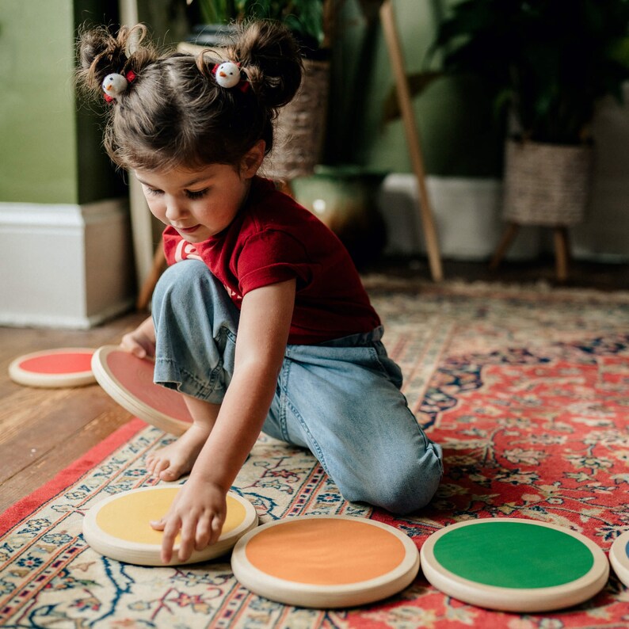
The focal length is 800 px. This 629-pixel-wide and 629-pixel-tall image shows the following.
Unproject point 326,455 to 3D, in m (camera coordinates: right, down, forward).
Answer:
(0.02, 0.19, 1.10)

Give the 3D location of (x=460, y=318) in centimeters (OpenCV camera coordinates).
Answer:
(39, 1, 213)

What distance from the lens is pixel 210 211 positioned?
993 millimetres

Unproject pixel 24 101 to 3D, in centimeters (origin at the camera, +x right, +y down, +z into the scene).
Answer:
(-71, -52, 196)

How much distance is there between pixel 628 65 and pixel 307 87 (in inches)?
39.2

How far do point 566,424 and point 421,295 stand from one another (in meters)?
1.02

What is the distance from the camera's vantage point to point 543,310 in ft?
7.22

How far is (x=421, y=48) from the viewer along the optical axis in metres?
2.90

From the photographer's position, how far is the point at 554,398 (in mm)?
1530

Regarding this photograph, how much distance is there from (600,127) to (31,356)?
2135mm

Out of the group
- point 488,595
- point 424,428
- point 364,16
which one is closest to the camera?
point 488,595

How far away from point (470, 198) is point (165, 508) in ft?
7.31

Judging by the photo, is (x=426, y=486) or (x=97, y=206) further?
(x=97, y=206)

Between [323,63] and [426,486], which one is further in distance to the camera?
[323,63]

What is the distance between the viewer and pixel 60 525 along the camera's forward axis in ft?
3.30

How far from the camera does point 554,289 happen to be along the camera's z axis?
7.97 feet

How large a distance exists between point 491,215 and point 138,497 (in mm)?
2214

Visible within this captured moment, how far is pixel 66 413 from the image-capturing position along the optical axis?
142 centimetres

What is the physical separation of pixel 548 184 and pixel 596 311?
56 cm

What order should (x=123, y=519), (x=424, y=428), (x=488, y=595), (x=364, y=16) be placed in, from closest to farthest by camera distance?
1. (x=488, y=595)
2. (x=123, y=519)
3. (x=424, y=428)
4. (x=364, y=16)

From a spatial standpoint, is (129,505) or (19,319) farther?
(19,319)

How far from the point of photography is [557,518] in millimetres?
1035

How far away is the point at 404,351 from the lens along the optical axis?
1.83 meters
